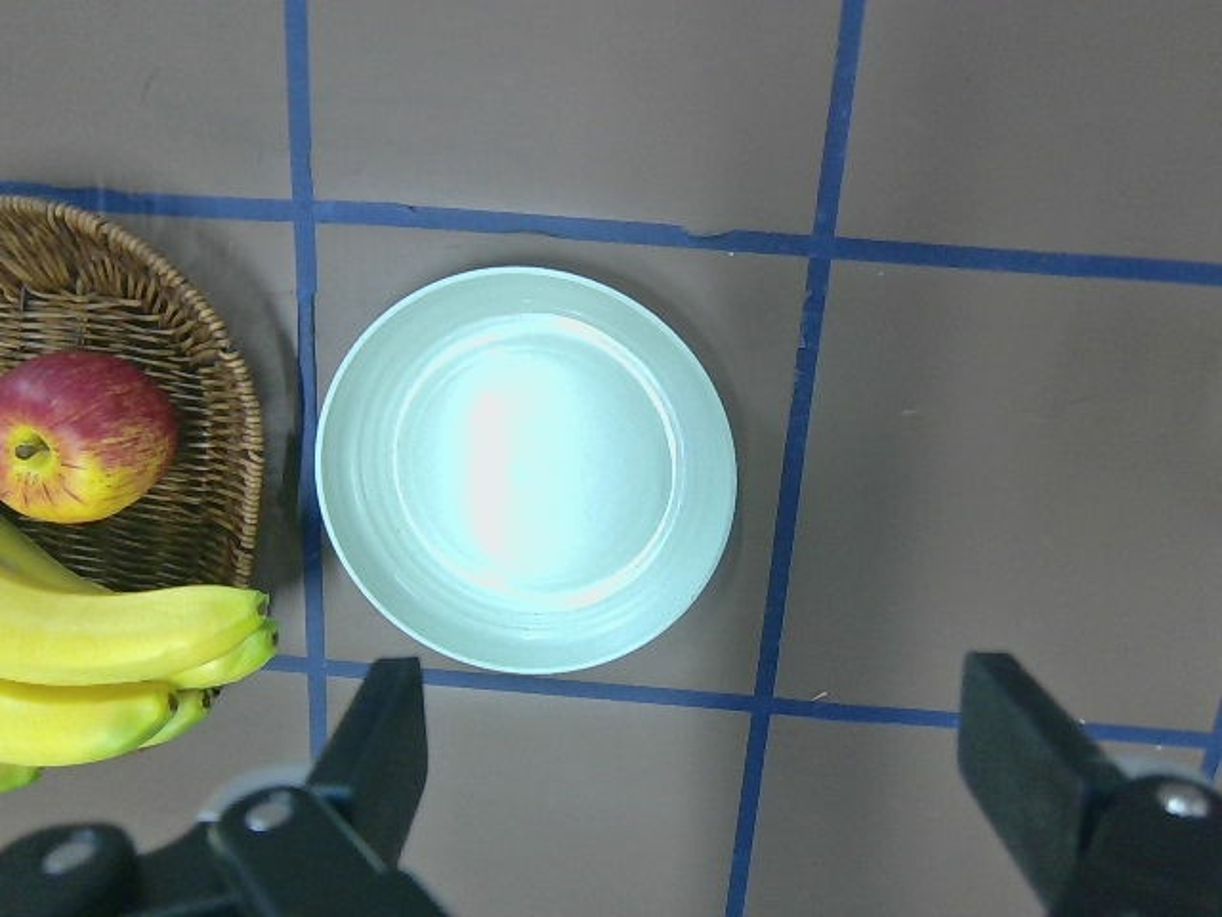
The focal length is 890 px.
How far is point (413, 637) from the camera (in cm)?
43.9
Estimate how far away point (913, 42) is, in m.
0.383
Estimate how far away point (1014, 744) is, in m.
0.123
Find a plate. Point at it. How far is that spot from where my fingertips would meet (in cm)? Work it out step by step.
Where the fingertips would meet: pixel (690, 672), depth ≈ 15.9 cm
Plate: pixel (524, 459), depth ≈ 43.4 cm
Ahead = object depth − fingertip depth = 43.4 − 15.9 = 27.5 cm
Right of the fingertips ≈ -6.1 cm
Down from the fingertips ≈ -3.7 cm
Straight-line distance = √(ahead² + right² + down²) = √(27.5² + (-6.1)² + (-3.7)²) = 28.4 cm
